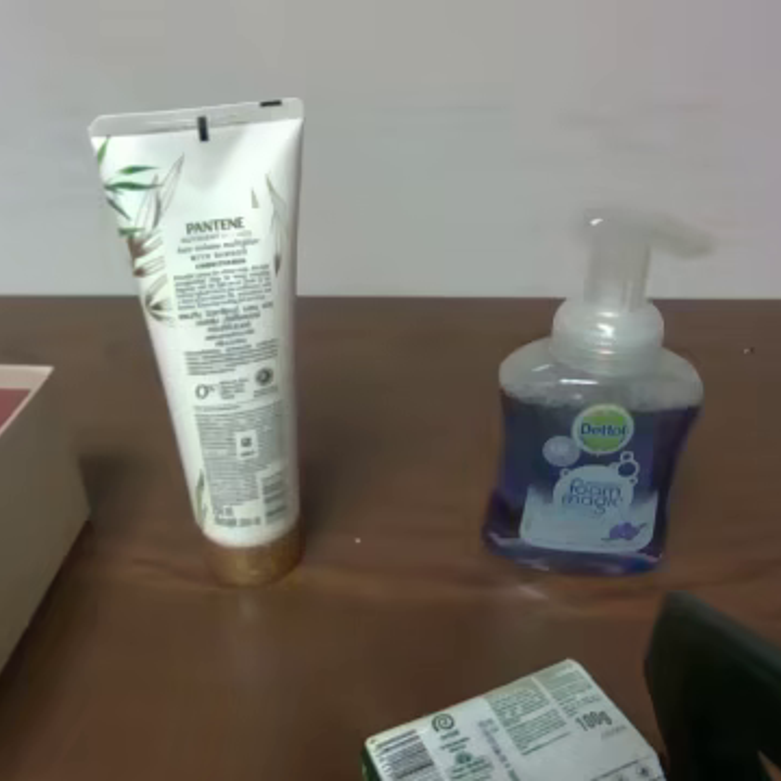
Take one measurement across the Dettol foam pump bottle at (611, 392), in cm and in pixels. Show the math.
Actual size ≈ 7.8 cm
Edge pixels: (500, 382), (701, 401)
Size in pixels = √((701 − 500)² + (401 − 382)²) = 202 px
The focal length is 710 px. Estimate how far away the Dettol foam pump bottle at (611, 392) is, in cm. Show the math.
Distance = focal length × actual size ÷ size in pixels = 710 × 7.8 ÷ 202 = 27.4 cm
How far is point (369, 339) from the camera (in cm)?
54.5
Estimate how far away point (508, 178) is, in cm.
54.1
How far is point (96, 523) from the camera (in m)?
0.375
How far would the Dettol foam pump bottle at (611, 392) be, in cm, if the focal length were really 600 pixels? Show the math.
Distance = focal length × actual size ÷ size in pixels = 600 × 7.8 ÷ 202 = 23.2 cm
